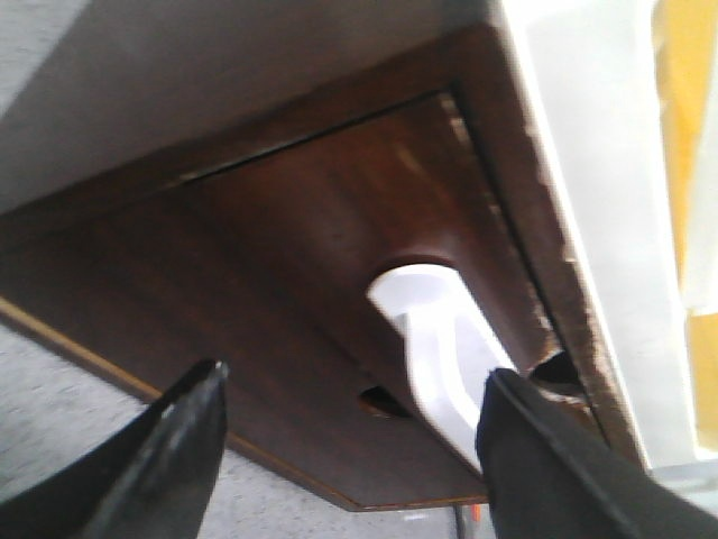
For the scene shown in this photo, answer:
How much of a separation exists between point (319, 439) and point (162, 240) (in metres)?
0.166

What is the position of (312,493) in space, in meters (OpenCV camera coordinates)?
(-0.032, 0.167, 0.377)

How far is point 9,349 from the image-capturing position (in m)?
0.221

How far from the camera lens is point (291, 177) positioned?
150mm

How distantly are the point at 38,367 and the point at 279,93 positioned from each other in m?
0.171

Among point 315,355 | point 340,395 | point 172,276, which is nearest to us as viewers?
point 172,276

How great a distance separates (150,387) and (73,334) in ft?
0.165

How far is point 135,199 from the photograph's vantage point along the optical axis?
159mm

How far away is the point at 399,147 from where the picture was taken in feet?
0.458

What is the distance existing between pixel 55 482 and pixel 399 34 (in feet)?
0.348

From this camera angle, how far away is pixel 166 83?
0.567ft

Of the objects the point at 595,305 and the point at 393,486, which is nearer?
the point at 595,305

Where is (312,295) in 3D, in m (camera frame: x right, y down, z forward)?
(-0.017, 0.017, 0.193)

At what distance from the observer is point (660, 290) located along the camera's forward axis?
7.52 inches

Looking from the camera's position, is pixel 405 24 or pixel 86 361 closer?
pixel 405 24

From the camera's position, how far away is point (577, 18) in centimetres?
12.1

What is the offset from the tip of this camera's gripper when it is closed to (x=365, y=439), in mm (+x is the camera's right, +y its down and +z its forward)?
(3, 68, 175)

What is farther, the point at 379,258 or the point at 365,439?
the point at 365,439

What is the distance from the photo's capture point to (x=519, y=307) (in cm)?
19.2

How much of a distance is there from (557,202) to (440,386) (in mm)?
67

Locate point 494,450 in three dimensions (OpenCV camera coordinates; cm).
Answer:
(2.7, 4.0, 11.0)

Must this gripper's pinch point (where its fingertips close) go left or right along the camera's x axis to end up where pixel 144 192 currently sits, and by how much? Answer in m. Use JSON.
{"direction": "left", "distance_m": 0.061}

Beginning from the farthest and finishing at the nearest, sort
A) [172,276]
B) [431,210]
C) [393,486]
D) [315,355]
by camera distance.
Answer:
1. [393,486]
2. [315,355]
3. [172,276]
4. [431,210]

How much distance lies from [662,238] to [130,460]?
0.526 ft

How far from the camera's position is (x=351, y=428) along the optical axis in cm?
28.2

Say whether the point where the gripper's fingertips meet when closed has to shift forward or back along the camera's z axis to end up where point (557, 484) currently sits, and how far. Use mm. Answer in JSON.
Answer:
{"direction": "back", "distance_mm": 33}

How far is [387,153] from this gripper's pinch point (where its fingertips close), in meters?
0.063
